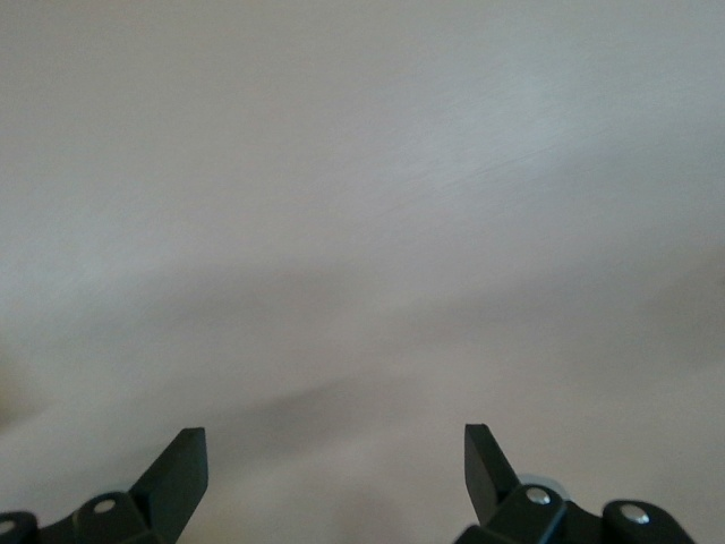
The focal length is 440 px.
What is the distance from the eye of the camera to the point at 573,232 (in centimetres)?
27.5

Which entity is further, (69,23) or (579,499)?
(579,499)

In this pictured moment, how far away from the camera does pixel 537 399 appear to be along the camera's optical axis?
28.6cm

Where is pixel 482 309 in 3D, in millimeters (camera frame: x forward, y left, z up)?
(277, -74, -23)

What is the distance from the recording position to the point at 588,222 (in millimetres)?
275

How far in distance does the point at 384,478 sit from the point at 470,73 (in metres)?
0.26

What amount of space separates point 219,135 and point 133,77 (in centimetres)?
5.8

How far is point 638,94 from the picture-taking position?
10.56 inches

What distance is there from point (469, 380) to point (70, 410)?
249 mm

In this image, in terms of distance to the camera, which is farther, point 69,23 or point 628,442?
point 628,442

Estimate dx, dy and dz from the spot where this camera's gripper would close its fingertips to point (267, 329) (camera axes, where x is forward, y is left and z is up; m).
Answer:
(0.106, 0.049, 0.026)

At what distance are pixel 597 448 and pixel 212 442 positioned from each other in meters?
0.25

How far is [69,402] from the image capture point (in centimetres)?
26.6

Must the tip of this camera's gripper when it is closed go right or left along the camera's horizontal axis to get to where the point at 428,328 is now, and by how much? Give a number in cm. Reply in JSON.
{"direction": "right", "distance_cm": 5.1}

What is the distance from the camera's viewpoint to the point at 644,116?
270 mm

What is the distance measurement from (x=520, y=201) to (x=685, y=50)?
5.37 inches

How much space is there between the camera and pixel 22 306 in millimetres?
259

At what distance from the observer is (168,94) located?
25.2cm

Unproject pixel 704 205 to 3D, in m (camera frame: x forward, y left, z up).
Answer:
(0.278, -0.217, 0.044)

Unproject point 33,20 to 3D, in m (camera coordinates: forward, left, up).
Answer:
(0.244, 0.185, 0.141)

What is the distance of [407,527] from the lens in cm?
29.0

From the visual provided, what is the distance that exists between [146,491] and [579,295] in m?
0.26

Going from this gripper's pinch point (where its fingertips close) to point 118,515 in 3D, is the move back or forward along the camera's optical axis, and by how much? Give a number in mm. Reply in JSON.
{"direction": "back", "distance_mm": 65}

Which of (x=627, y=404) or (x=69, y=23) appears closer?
(x=69, y=23)

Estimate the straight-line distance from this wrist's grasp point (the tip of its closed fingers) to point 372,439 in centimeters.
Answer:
12.8
